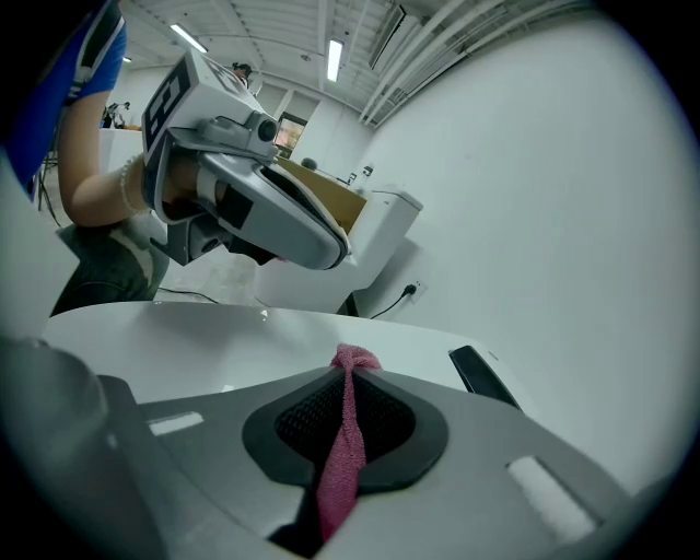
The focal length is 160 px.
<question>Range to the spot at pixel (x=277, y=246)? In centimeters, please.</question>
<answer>9.0 centimeters</answer>
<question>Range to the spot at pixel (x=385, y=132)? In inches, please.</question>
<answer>85.3 inches</answer>
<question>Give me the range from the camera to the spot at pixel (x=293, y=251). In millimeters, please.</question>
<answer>93 millimeters</answer>
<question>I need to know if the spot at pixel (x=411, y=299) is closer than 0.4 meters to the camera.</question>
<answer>nope</answer>
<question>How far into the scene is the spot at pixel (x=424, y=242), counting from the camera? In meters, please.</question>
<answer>0.657 meters</answer>
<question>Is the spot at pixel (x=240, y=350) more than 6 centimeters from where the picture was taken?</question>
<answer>yep</answer>
